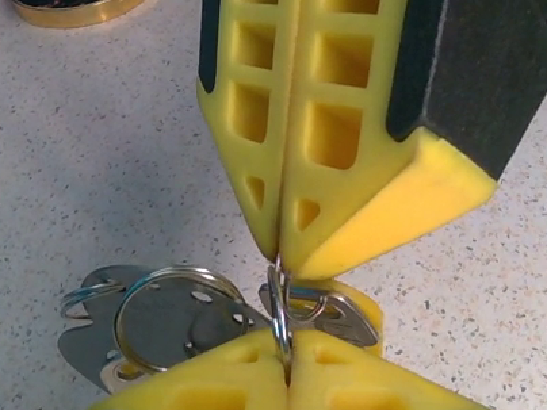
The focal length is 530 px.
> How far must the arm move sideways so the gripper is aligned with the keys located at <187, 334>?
left: 0.9 inches
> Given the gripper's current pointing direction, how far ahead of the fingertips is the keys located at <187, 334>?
0.7 inches
